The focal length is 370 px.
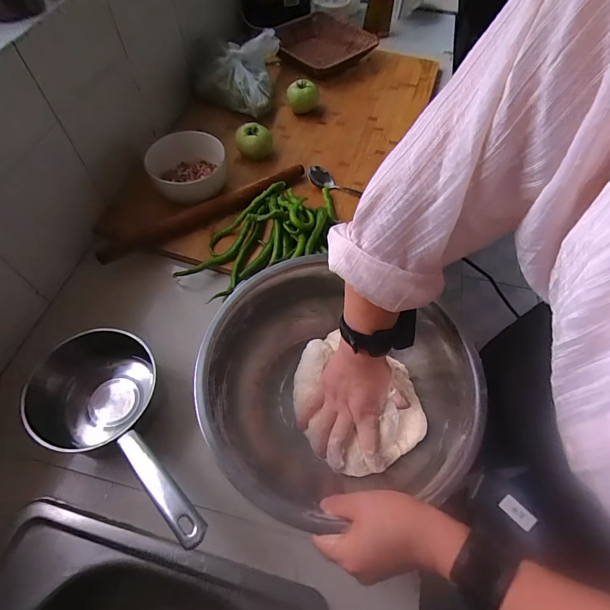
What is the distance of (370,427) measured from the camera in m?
0.45

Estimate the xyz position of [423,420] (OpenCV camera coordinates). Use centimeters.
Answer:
(14.8, 14.4, 46.2)

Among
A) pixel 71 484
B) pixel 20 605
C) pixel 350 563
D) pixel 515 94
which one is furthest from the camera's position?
pixel 71 484

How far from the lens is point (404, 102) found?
0.84m

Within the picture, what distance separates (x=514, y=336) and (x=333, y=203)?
14.72 inches

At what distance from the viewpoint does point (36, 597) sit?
39.3 centimetres

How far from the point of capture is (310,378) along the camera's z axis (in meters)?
0.48

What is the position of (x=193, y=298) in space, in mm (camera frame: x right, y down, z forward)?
(-192, -12, 644)

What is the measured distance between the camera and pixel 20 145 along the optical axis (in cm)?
53.7

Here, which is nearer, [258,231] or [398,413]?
[398,413]

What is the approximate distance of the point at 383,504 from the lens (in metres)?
0.32

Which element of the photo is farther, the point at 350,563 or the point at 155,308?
the point at 155,308

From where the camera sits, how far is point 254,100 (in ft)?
2.57

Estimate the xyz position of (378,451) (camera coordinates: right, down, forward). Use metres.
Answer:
(0.086, 0.172, 0.436)

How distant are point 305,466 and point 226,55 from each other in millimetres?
833

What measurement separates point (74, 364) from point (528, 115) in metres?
0.55

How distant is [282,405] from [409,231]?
0.32m

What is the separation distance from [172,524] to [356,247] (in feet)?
1.06

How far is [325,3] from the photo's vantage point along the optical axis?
3.291ft

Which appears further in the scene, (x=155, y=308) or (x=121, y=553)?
(x=155, y=308)

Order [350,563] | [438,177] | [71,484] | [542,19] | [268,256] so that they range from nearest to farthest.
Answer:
1. [542,19]
2. [438,177]
3. [350,563]
4. [71,484]
5. [268,256]

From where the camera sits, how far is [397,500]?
32.6 centimetres

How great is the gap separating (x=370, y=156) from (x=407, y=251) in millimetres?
521
